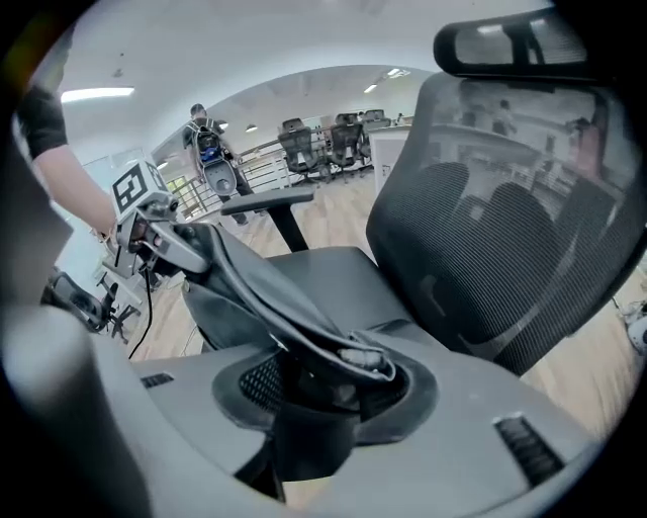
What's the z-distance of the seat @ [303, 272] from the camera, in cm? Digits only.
40.4
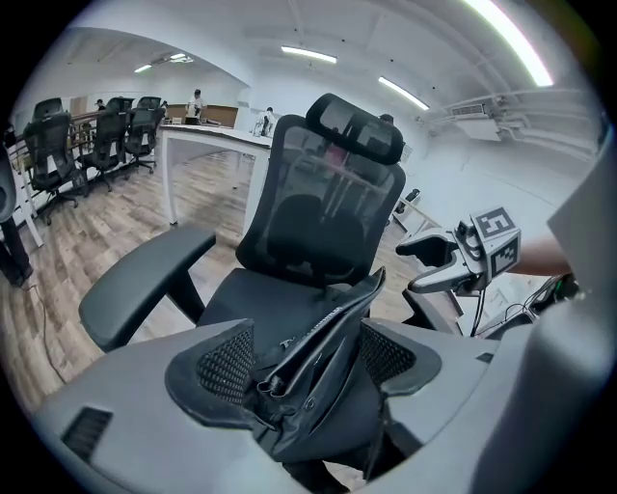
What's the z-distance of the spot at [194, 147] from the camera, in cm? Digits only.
83.6
